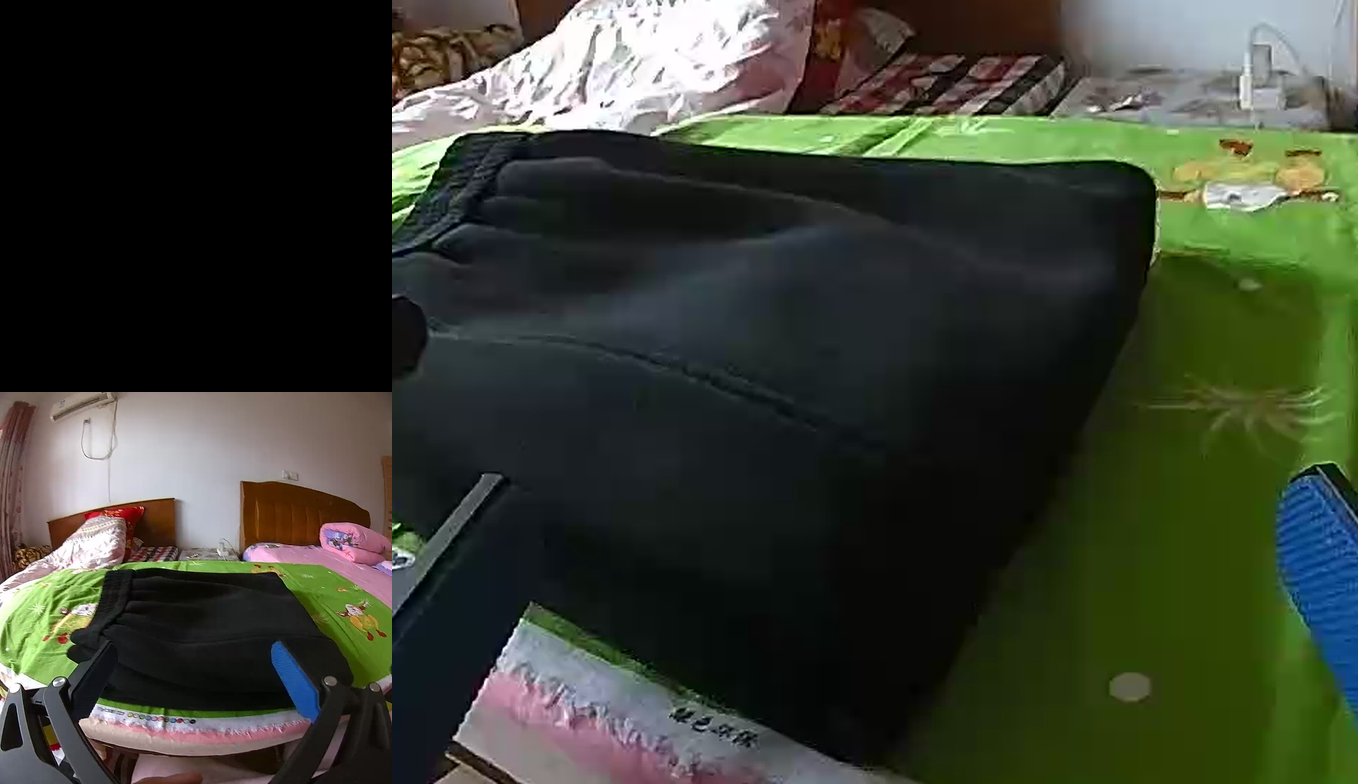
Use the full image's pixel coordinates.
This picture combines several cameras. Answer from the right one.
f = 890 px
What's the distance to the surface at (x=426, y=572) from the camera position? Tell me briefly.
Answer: 8.6 cm, roughly.
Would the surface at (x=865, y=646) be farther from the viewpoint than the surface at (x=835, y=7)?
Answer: no
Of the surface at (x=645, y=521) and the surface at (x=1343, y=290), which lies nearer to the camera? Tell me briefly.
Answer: The surface at (x=645, y=521), it seems.
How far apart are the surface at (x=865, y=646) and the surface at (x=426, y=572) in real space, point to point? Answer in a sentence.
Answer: It's about 10.5 cm.
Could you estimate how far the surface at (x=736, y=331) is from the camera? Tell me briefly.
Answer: Around 25.1 cm.
